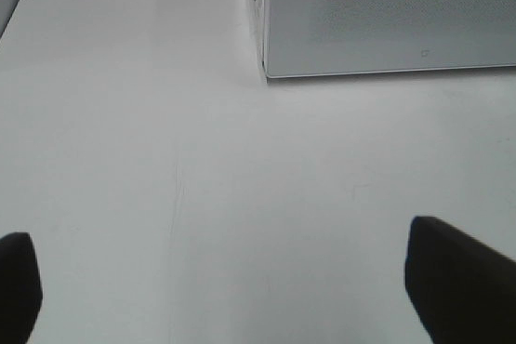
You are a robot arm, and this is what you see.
Determine how far the end effector tips are from the microwave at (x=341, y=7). Answer in millimeters.
Answer:
Approximately 403 mm.
